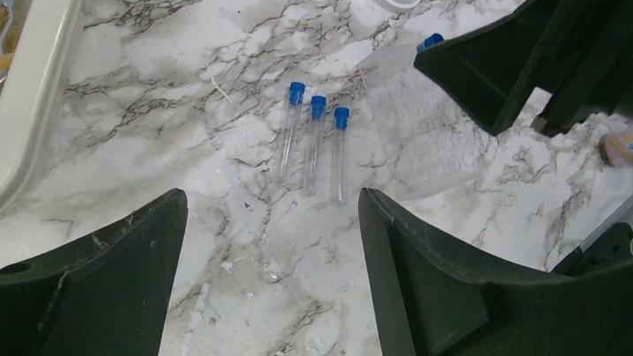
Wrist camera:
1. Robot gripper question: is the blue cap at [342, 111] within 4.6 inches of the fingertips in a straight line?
no
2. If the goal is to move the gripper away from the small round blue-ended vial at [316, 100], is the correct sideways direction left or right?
left
